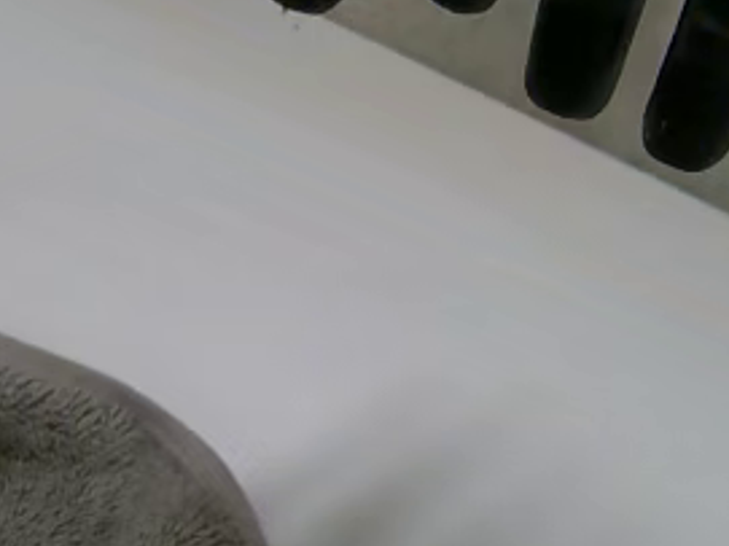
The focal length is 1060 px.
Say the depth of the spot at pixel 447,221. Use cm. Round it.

49 cm

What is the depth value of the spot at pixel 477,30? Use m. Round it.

0.67 m

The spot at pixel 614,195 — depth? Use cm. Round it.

58 cm

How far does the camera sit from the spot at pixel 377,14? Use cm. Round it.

70 cm

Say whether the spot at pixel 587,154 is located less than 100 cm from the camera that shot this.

yes

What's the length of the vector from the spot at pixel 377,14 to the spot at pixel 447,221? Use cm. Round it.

26 cm

